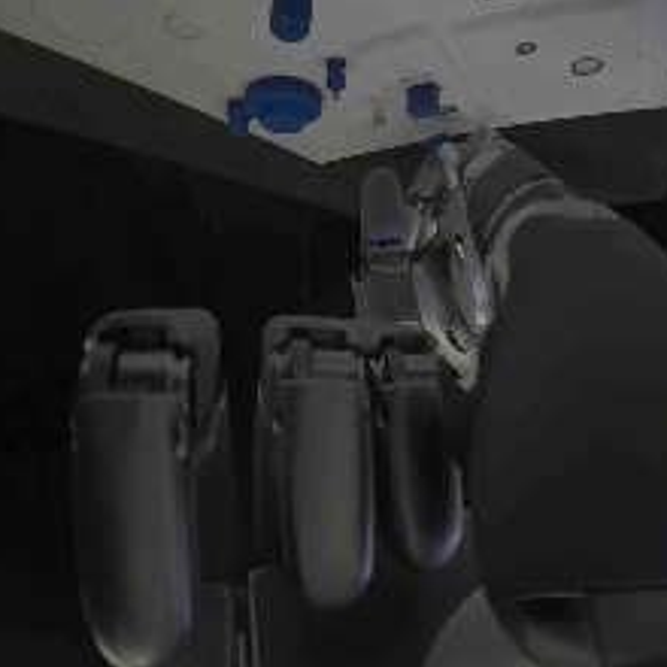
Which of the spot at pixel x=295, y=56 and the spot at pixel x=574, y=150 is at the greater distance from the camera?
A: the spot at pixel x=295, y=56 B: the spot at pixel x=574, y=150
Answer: B
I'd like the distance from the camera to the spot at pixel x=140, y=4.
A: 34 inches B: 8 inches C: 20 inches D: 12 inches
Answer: B
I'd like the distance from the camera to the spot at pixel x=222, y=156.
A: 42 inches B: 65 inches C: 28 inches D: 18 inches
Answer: D
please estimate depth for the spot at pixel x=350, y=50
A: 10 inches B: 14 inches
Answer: A
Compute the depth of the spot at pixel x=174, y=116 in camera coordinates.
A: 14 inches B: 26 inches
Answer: A
